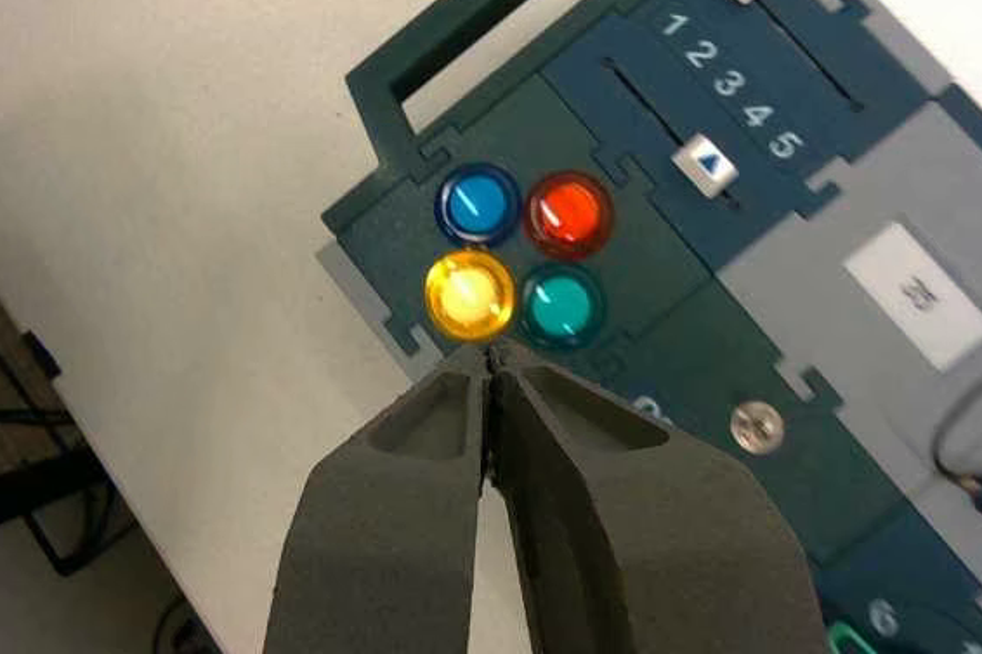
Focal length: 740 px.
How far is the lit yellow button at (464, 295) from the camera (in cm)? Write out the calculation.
True span ≈ 3.4 cm
Opposite edges: (424, 295), (516, 295)
Apparent span = 516 - 424 = 92 px
Distance = focal length × true span / apparent span = 740 × 3.4 / 92 = 27.3 cm
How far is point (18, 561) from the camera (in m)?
0.543
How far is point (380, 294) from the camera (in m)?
0.281
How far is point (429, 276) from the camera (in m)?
0.277
